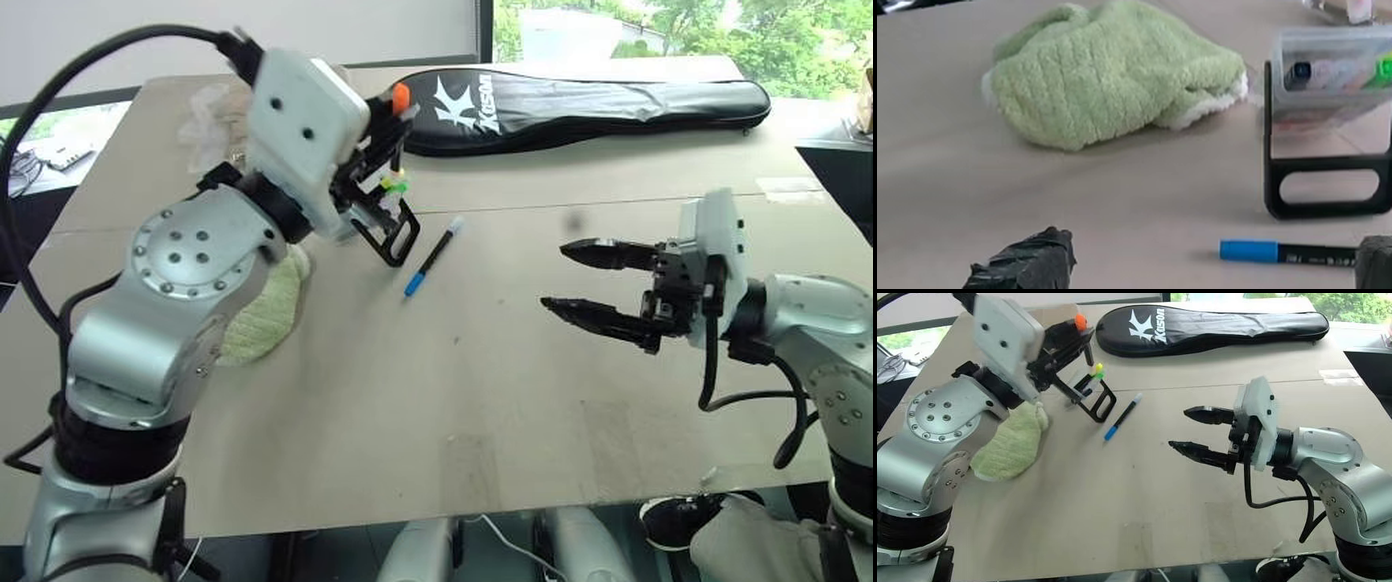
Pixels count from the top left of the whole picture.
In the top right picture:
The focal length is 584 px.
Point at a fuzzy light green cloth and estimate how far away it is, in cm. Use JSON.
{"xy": [1106, 69], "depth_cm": 39.9}
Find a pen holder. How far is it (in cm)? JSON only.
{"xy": [1332, 80], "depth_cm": 28.9}
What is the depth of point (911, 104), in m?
0.460
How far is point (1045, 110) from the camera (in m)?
0.389
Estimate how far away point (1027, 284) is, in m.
0.079
